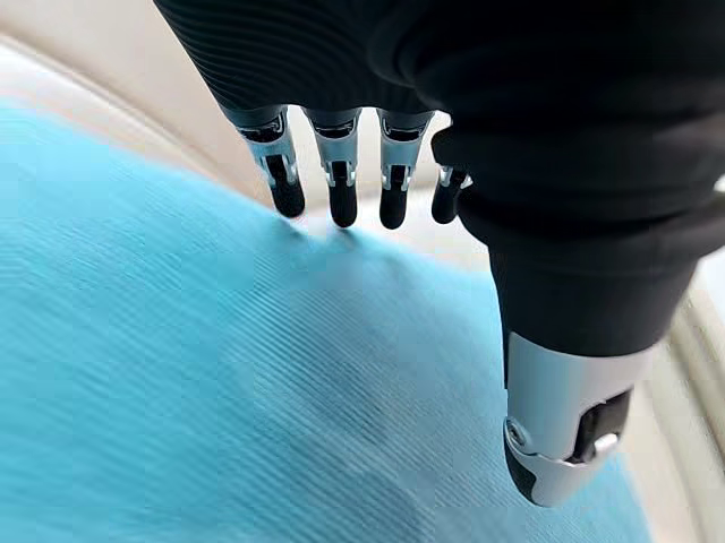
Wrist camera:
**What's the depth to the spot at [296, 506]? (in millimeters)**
104 mm

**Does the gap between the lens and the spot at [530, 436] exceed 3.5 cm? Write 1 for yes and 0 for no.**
1

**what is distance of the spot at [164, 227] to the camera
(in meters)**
0.129 m

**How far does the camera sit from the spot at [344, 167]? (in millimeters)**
137 mm

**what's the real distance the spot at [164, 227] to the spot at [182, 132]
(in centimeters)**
20.6 cm

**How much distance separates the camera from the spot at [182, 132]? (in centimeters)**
28.8 cm

